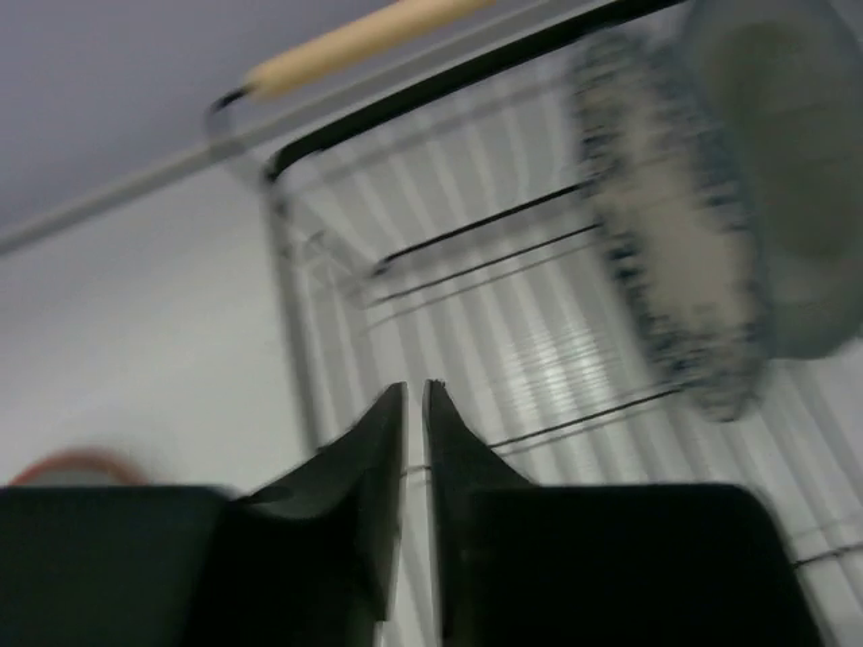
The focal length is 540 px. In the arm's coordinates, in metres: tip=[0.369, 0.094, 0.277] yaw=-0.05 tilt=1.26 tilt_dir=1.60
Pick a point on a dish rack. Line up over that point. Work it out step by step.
Dish rack: at (433, 228)
Where the gripper would land: (521, 477)
Gap right in the image ≈ -0.057 m
Gap up in the image ≈ 0.202 m
Image right, in the arm's axes = (cos(yaw), sin(yaw)) = (cos(-0.05), sin(-0.05)) = (0.999, -0.050)
Image up, in the arm's axes = (-sin(yaw), cos(yaw)) = (0.050, 0.999)
Move = gap right × image right + gap up × image up = -0.057 × (0.999, -0.050) + 0.202 × (0.050, 0.999) = (-0.047, 0.205) m
Goal = tip + move = (0.369, 0.094) + (-0.047, 0.205) = (0.322, 0.299) m
Distance to move = √((-0.047)² + 0.205²) = 0.210 m
Already lined up (within 0.02 m)? 0.210 ≥ 0.02, so no
